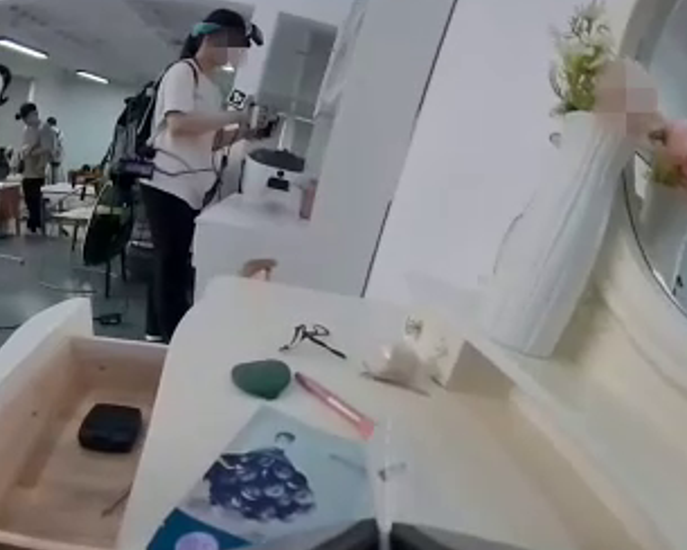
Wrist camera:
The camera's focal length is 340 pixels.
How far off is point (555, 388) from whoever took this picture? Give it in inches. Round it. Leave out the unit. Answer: 9
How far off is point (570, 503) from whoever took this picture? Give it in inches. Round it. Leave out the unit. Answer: 8
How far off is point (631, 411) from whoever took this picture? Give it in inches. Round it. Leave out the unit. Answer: 9
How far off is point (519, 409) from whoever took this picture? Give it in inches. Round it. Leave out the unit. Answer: 14
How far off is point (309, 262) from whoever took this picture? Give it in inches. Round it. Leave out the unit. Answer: 47
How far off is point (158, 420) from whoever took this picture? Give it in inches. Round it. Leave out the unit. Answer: 9
